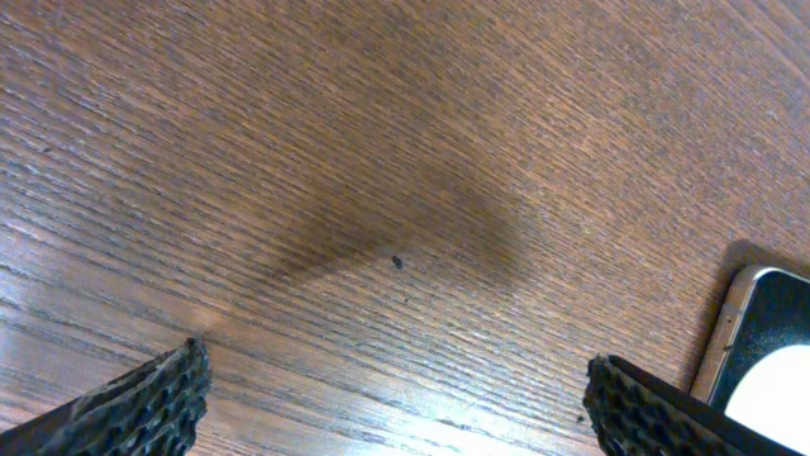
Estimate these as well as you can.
Input: How much approach distance remains between the fingertips and the small black glossy smartphone? Use a full sentence.
Output: The approach-axis offset between the TCP and the small black glossy smartphone is 3.4 centimetres.
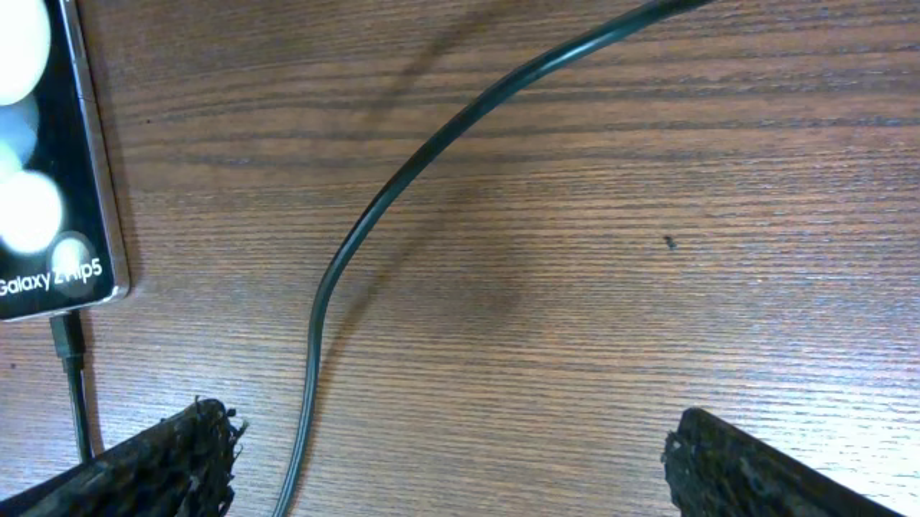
Input: How much approach distance remains between the fingertips and the phone? Use a full sentence.
Output: The approach-axis offset between the TCP and the phone is 10.5 centimetres.
